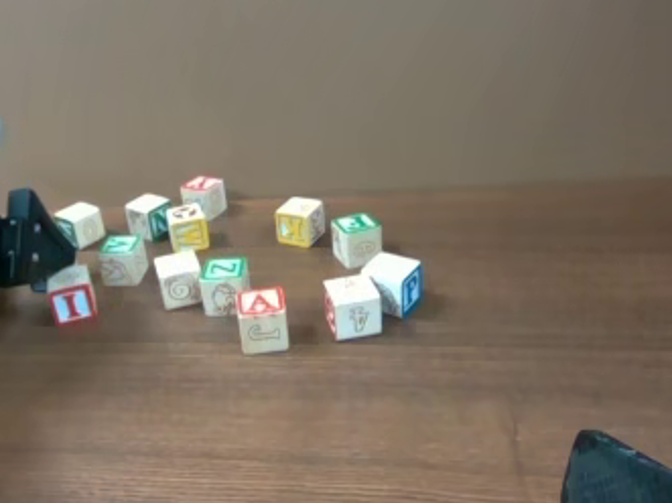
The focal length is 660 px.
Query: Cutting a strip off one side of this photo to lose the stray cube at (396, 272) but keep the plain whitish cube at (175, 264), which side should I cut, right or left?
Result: right
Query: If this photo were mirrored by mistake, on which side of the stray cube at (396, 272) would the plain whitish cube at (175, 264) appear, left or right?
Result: right
